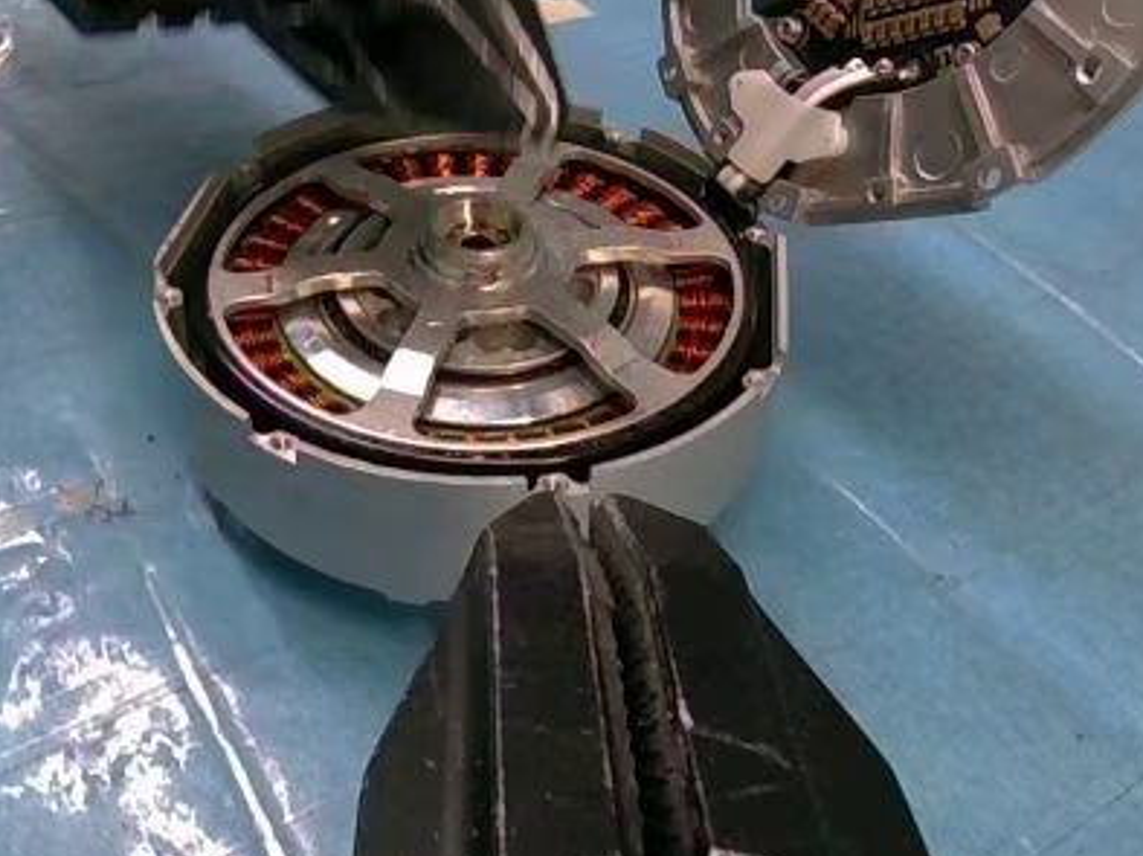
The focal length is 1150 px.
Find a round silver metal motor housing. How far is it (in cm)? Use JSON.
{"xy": [433, 329], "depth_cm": 15.9}
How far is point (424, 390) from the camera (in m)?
0.152
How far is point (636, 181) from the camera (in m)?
0.189
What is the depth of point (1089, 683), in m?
0.160
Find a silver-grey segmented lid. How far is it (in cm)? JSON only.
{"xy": [987, 126], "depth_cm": 14.5}
